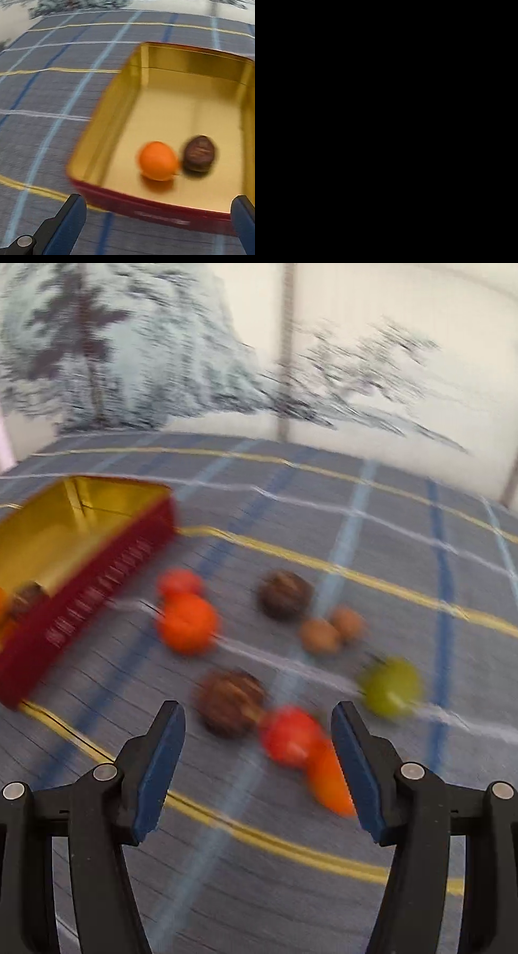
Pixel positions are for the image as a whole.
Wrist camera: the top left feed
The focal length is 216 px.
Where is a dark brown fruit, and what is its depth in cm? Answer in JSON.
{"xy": [199, 150], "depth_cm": 21.2}
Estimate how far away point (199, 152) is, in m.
0.21
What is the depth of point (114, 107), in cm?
25.4
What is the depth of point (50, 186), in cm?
20.7
